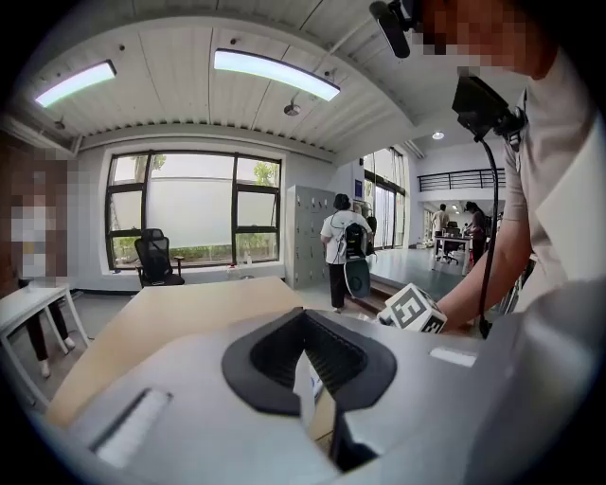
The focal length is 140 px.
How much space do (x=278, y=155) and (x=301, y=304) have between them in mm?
3247

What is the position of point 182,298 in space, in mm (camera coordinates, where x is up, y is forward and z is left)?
(-329, 647, 690)

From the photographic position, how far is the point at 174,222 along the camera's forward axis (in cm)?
229.7

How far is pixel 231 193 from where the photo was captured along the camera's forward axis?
9.141 ft

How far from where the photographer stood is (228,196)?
2.770m

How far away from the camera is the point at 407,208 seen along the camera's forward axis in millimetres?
6346

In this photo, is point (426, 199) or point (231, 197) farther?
point (426, 199)

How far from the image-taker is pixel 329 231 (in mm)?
1855

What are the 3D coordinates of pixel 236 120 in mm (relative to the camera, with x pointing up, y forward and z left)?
(2198, 1988, 1193)

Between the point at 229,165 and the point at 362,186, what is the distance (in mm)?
3805

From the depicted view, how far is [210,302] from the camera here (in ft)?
2.156

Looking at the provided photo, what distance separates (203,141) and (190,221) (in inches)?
62.51

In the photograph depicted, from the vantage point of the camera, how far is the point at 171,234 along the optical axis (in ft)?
7.522

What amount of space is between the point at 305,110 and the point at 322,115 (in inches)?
12.36

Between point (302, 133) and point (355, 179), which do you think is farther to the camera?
point (355, 179)

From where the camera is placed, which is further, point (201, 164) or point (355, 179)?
point (355, 179)

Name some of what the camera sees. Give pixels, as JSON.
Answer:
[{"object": "wipe", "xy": [306, 385]}, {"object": "person", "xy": [339, 246]}]

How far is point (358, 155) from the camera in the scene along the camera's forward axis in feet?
9.112
